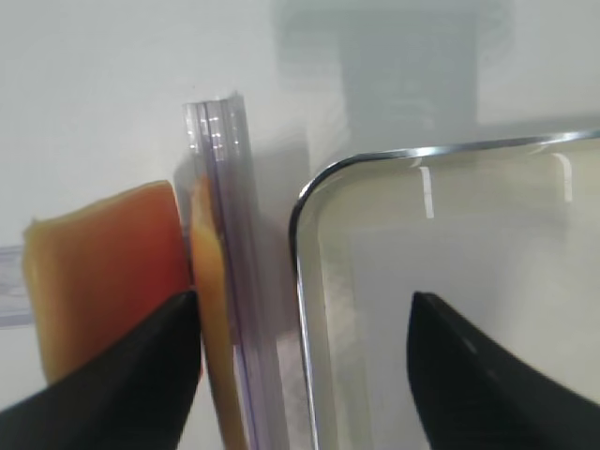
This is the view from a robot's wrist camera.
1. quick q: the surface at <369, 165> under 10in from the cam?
yes
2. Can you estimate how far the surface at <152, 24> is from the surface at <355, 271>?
4.9in
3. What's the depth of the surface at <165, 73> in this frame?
6.8in
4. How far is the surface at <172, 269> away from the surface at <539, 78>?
5.9in
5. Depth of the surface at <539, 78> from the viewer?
6.7in
